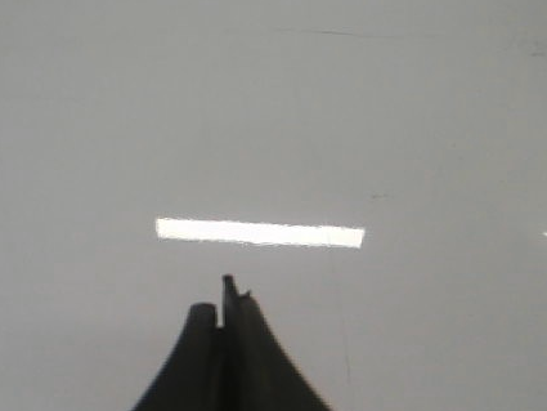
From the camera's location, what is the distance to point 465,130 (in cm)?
38.3

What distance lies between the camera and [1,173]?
1.162 ft

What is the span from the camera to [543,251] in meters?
0.377

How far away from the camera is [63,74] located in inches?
14.39

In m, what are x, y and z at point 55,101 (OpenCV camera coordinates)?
(-0.128, -0.061, 0.363)

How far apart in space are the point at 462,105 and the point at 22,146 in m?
0.259

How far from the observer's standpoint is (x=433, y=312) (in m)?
0.366

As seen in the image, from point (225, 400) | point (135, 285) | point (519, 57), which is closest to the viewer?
point (225, 400)

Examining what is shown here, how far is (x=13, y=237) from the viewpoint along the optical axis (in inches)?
13.79

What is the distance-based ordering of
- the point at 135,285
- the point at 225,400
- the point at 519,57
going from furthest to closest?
the point at 519,57 > the point at 135,285 > the point at 225,400

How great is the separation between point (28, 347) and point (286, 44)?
22.9 centimetres

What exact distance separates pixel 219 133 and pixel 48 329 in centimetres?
14.7

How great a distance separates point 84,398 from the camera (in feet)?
1.126

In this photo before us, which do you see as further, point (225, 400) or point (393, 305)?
point (393, 305)

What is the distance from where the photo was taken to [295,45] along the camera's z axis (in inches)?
15.01

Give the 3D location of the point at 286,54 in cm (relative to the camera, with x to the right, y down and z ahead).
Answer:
(0.8, -9.1, 38.0)

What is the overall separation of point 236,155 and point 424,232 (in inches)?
4.55

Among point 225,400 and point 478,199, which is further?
point 478,199

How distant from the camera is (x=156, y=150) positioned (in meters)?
0.365

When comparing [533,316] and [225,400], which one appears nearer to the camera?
[225,400]

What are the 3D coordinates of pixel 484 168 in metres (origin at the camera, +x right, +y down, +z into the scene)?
(0.121, -0.022, 0.381)

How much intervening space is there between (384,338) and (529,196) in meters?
0.117
